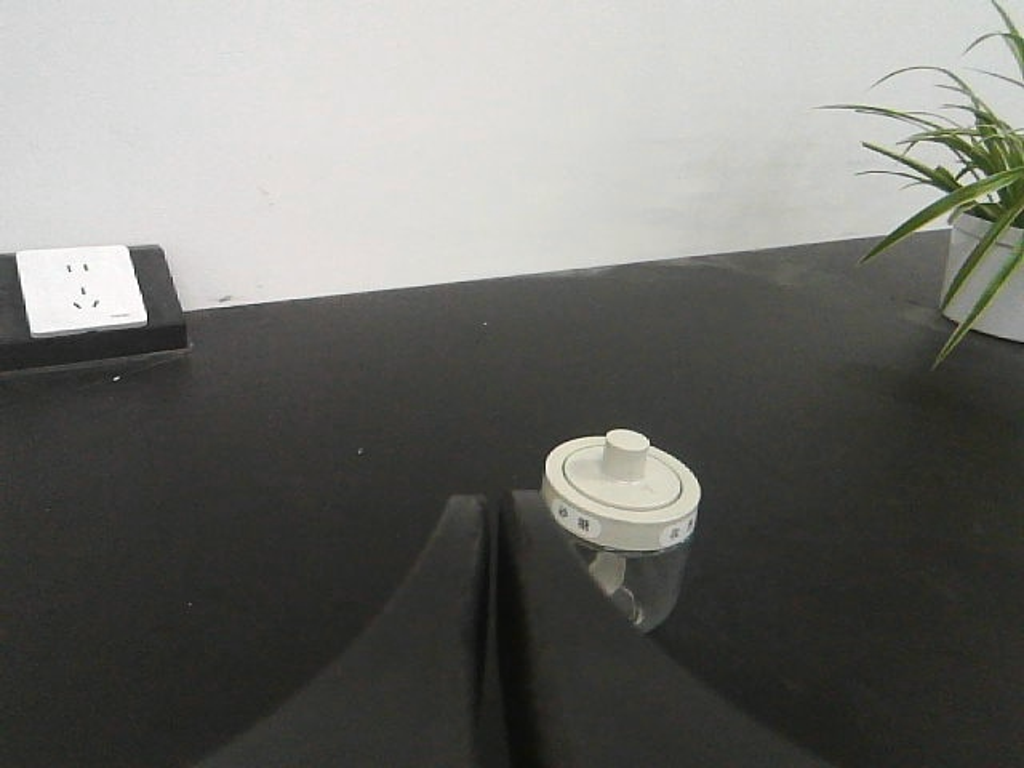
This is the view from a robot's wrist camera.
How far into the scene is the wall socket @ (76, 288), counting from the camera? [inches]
I'd say 25.5 in.
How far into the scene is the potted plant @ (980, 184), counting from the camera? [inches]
I'd say 31.5 in.
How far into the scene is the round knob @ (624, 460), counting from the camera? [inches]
I'd say 15.2 in.
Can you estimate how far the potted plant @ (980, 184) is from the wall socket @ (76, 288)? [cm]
I'd say 85.6 cm.
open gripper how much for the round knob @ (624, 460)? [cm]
Roughly 2.0 cm.
